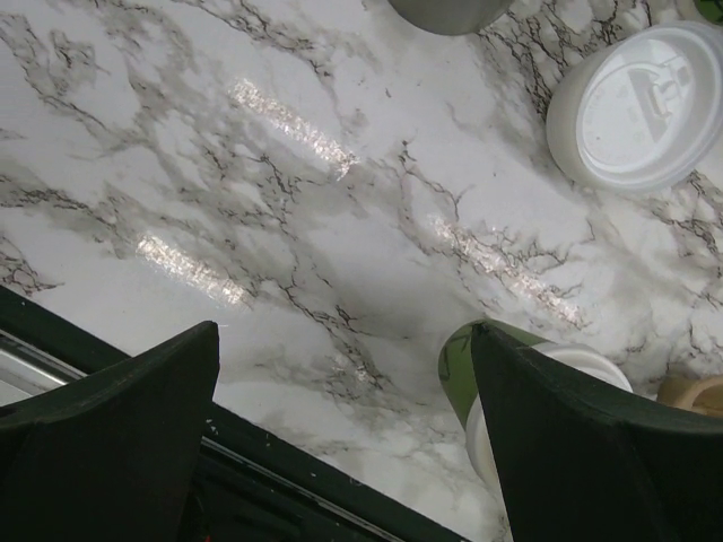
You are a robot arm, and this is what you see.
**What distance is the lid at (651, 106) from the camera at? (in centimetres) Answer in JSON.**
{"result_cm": 26.3}

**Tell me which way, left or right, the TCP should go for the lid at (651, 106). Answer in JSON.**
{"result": "right"}

